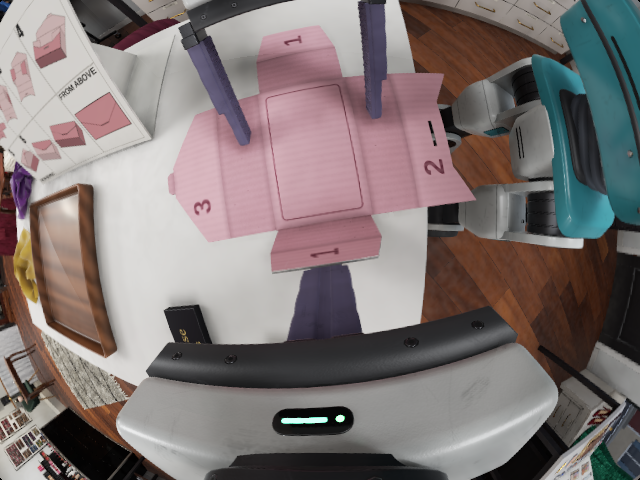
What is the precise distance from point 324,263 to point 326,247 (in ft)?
0.116

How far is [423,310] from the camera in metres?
1.101

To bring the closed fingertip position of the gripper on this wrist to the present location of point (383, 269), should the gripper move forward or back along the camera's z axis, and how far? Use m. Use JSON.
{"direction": "forward", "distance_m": 0.043}

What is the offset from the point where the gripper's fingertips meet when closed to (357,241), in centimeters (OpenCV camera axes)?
(2.4, -1.6, -1.1)

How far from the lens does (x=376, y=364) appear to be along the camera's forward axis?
0.197 feet

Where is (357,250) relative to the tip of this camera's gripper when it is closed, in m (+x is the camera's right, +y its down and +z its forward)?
(0.021, -0.009, -0.032)

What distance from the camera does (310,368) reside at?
2.48 inches

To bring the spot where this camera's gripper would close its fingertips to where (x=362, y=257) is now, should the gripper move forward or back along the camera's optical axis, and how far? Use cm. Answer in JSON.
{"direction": "back", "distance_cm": 4.7}

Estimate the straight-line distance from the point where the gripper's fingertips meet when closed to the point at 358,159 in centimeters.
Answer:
11.1

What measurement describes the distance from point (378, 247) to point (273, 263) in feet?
0.261

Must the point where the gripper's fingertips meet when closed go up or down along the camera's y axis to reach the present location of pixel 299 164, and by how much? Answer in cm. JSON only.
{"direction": "up", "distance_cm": 9.6}

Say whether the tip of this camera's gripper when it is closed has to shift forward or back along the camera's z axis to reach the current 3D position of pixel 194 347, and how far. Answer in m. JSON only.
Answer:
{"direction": "back", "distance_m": 0.131}

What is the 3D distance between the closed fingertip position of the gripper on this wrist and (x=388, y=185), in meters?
0.103

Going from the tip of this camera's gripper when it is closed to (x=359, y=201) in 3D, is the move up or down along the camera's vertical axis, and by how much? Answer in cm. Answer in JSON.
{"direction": "up", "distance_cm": 5.7}

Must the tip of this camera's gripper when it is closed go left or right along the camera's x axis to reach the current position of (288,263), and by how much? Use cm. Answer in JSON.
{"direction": "left", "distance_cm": 3.0}

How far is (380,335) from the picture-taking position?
72 millimetres

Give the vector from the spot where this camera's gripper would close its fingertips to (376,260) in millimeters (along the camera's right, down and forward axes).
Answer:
(53, 5, 43)

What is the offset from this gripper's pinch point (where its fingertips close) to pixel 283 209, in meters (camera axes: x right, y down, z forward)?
(-0.045, -0.049, 0.042)

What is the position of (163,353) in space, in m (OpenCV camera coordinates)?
(-0.061, 0.044, 0.073)

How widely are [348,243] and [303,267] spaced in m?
0.051
